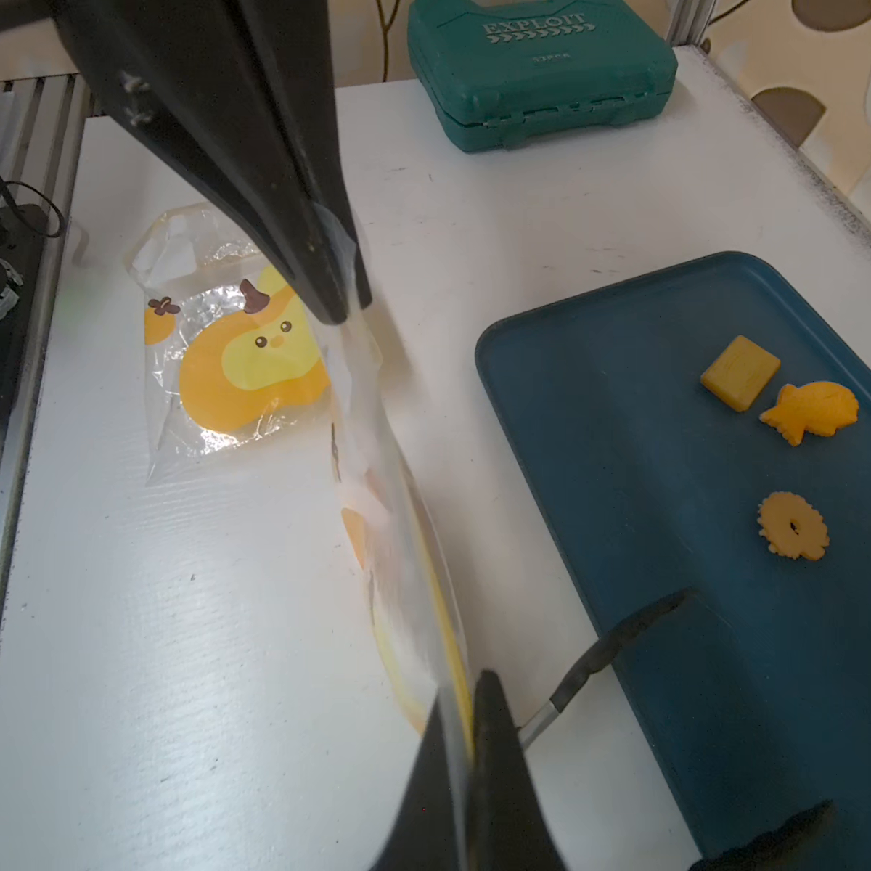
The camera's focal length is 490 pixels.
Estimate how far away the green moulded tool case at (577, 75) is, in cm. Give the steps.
True size ≈ 25.8 cm
Opposite edges: (418, 75), (674, 75)
Apparent size = 674 - 418 = 256 px
Depth = focal length * true size / apparent size = 490 * 25.8 / 256 = 49.4 cm
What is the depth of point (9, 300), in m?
0.36
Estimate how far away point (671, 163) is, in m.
0.49
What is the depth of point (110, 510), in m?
0.30
